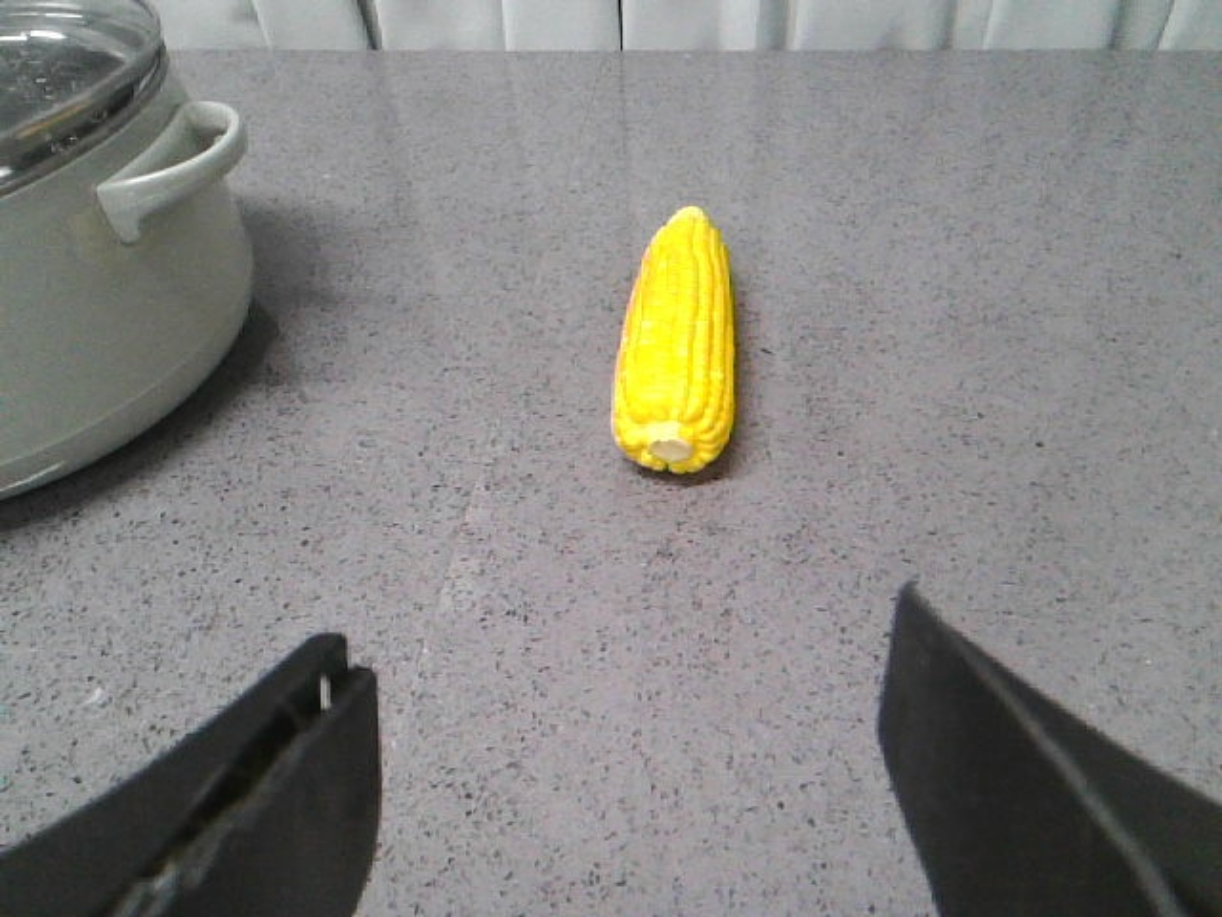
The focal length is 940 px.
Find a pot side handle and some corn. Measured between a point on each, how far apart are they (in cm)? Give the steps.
Pot side handle: pixel (163, 186), depth ~ 35.7 cm
Corn: pixel (673, 415), depth ~ 37.5 cm
Gap in the image plane ~ 21.2 cm
Depth gap = 37.5 - 35.7 = 1.8 cm
Total distance = sqrt(gap in the image plane**2 + depth gap**2) = sqrt(21.2**2 + 1.8**2) = 21.3 cm
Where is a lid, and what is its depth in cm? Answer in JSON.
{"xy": [86, 96], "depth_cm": 35.4}
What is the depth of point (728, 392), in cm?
39.0
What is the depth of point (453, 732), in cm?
32.0
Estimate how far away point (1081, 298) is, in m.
0.477
